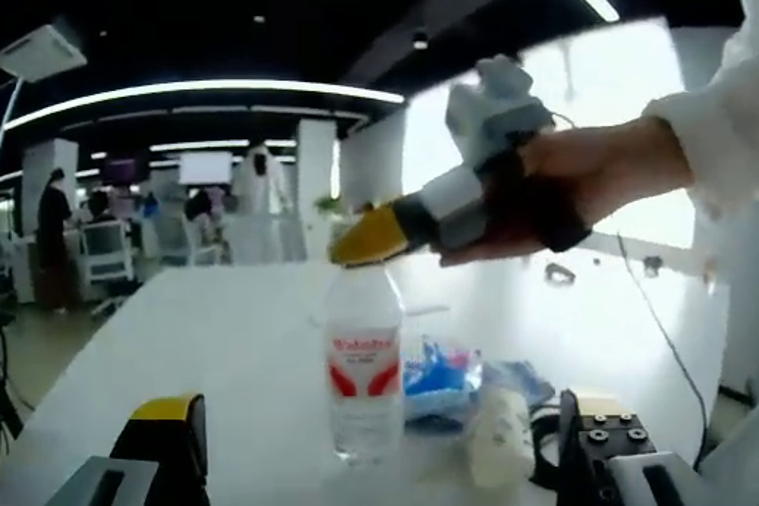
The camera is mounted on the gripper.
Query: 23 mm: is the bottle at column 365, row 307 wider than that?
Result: Yes.
